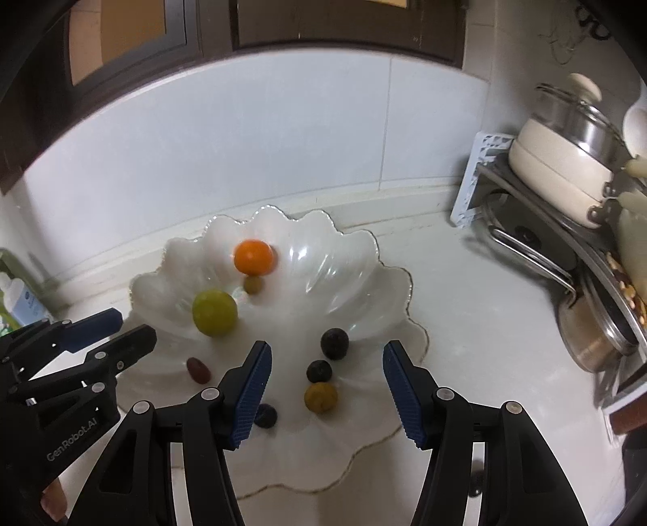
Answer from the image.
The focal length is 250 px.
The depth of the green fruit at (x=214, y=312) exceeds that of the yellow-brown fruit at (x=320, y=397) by 0.031 m.
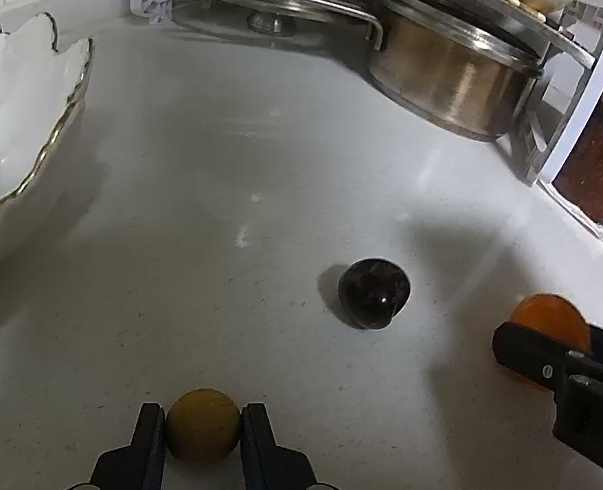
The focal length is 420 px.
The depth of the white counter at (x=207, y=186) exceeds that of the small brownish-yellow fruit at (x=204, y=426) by 0.101 m.
